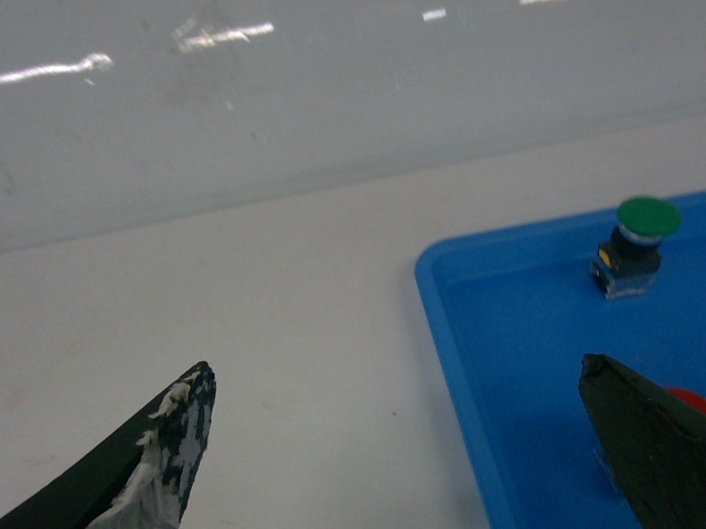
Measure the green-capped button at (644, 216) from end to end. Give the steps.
Real span ≈ 3.9 cm
Edge pixels: (618, 216), (680, 216)
Span in the image = 680 - 618 = 62 px
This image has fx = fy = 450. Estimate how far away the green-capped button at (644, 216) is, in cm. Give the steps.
Distance from the camera = focal length · real span / span in the image = 450 · 3.9 / 62 = 28.3 cm
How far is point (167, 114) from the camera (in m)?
0.451
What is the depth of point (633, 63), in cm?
48.5
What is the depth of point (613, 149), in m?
0.482
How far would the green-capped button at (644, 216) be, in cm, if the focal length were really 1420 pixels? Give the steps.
Distance from the camera = focal length · real span / span in the image = 1420 · 3.9 / 62 = 89.3 cm
